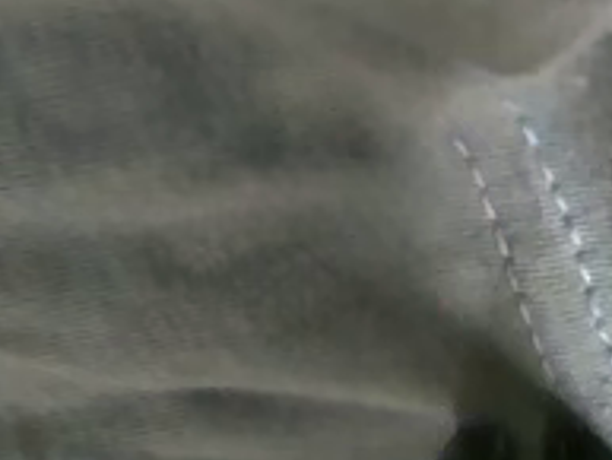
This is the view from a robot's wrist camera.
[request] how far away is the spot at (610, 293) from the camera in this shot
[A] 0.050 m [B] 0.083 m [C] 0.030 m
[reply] B
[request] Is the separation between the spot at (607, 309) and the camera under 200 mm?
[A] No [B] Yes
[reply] B
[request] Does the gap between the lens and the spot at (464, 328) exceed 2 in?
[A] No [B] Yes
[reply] B
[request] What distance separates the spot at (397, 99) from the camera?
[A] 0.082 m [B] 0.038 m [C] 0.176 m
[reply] A
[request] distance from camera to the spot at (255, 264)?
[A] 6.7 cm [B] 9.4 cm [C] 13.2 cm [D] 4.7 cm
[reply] B
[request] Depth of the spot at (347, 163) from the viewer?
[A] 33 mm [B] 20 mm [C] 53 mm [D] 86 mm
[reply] D
